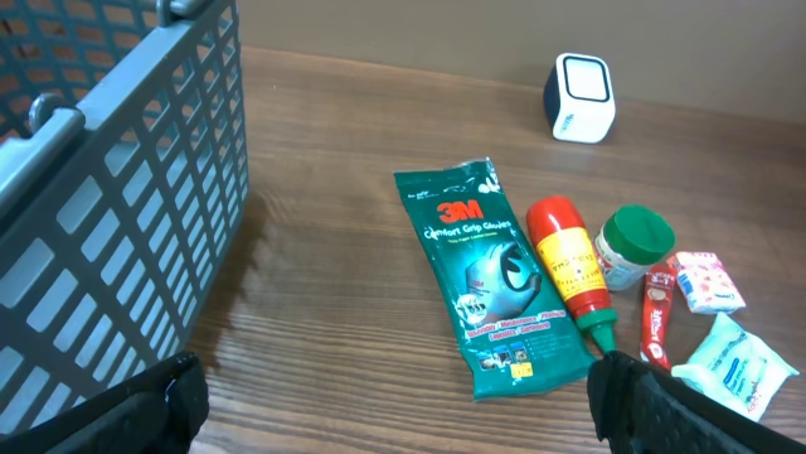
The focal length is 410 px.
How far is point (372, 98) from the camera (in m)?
0.651
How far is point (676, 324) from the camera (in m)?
0.461
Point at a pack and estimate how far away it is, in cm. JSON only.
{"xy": [527, 355], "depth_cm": 38.8}
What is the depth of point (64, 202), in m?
0.168
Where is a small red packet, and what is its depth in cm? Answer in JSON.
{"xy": [661, 276], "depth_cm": 48.6}
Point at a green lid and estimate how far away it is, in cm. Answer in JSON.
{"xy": [639, 233], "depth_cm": 42.5}
